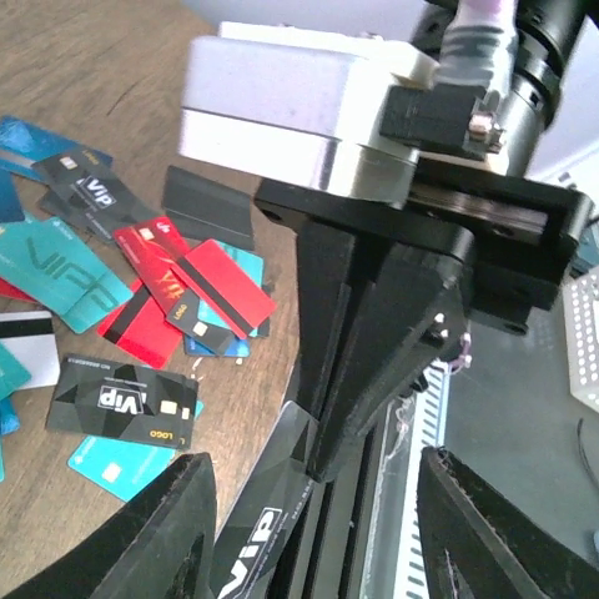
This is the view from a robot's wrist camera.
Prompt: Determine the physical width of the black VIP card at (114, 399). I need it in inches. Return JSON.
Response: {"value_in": 2.0}

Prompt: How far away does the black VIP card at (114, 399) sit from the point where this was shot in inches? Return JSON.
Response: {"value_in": 13.1}

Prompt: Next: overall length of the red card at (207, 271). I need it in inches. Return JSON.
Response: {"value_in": 3.4}

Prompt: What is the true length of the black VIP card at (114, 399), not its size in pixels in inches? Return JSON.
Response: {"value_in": 3.7}

